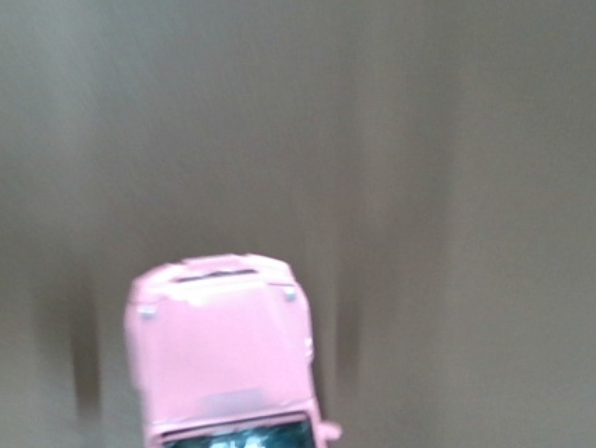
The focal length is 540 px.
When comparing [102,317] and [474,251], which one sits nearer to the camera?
[102,317]

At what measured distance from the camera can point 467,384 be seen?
18.9cm

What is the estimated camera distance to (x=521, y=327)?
193 millimetres

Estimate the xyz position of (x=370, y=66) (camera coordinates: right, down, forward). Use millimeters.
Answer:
(22, -49, 175)

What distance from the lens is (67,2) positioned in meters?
0.153

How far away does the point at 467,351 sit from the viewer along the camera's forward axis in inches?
7.43

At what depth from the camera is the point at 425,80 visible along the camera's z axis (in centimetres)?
17.9

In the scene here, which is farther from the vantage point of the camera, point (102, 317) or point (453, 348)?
point (453, 348)

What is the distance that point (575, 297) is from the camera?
0.647 ft

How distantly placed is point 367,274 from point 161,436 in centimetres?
8.4

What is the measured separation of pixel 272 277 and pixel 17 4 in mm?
106

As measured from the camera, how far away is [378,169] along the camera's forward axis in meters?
0.177

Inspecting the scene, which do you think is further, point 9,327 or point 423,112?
point 423,112

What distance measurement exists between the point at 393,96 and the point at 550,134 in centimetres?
5.7

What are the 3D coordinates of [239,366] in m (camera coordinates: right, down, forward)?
(-0.015, 0.036, 0.131)

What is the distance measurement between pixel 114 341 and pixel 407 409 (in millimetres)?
101

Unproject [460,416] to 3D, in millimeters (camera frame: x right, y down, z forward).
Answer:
(57, 68, 190)

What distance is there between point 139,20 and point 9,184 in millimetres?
61

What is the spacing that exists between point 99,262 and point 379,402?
10.4cm

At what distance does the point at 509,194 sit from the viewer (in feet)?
0.619

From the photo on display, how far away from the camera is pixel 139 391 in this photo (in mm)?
163
